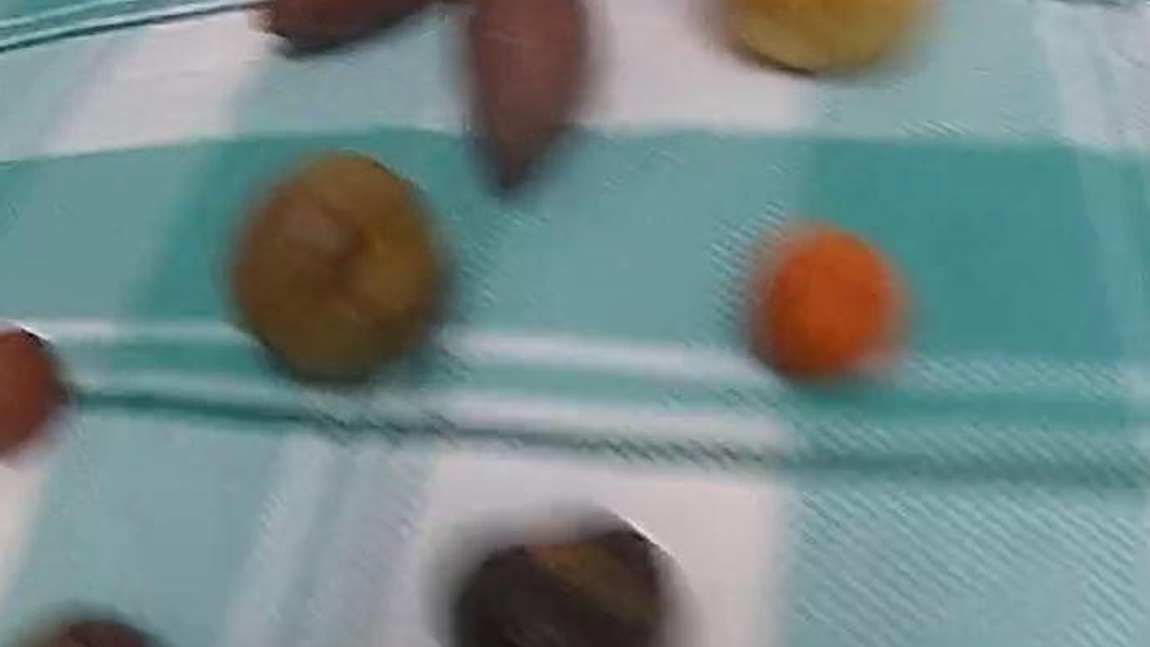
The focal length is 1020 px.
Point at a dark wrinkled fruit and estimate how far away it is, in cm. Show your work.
Position in the image: (558, 616)
Opposite edges: (445, 631), (671, 613)
Size in pixels = √((671 − 445)² + (631 − 613)²) = 227 px
Physical size ≈ 3.6 cm
Distance from the camera = focal length × physical size ÷ size in pixels = 1020 × 3.6 ÷ 227 = 16.2 cm
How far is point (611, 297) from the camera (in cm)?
22.5
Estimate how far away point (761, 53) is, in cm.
26.2
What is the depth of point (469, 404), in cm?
21.3
